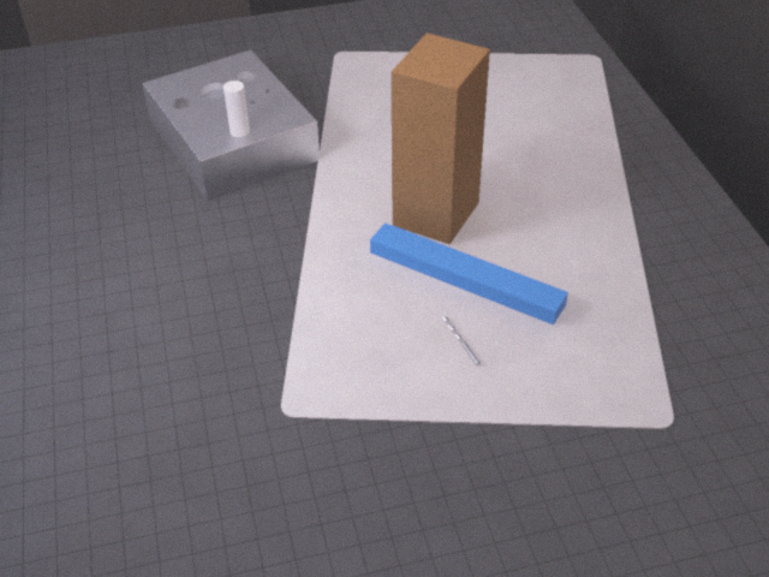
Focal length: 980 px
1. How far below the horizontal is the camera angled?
45°.
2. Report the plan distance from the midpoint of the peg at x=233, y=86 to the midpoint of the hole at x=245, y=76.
12.1 centimetres.
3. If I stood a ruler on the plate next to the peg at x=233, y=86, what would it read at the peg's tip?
6.5 centimetres.
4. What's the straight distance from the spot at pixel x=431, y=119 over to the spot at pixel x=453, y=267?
16.6 centimetres.
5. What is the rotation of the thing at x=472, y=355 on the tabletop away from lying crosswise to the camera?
64°.
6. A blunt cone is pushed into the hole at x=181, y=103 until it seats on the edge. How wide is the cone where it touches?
2.4 centimetres.
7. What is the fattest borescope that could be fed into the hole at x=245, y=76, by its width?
2.6 centimetres.
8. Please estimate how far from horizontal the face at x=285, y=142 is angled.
90°.
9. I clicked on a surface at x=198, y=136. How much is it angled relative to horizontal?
0°.
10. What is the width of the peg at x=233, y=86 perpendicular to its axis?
2.4 centimetres.
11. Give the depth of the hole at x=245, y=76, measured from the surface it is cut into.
1.0 centimetres.
